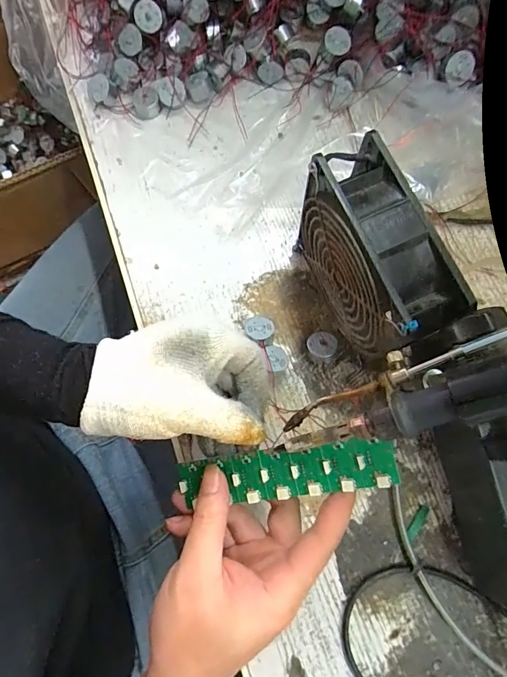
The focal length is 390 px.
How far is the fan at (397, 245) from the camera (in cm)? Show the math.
Edges: (315, 153), (417, 339)
Physical span: about 14.7 cm
Apparent span = sqrt((417 - 315)^2 + (339 - 153)^2) = 212 px
Depth = focal length * physical span / apparent span = 390 * 14.7 / 212 = 27.0 cm
